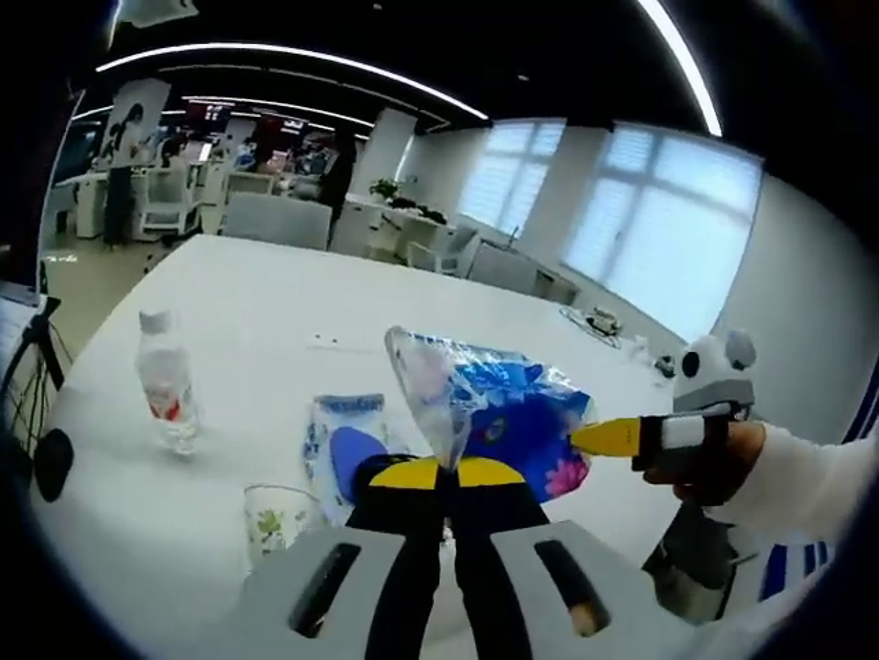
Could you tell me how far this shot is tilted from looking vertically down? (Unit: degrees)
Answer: 65
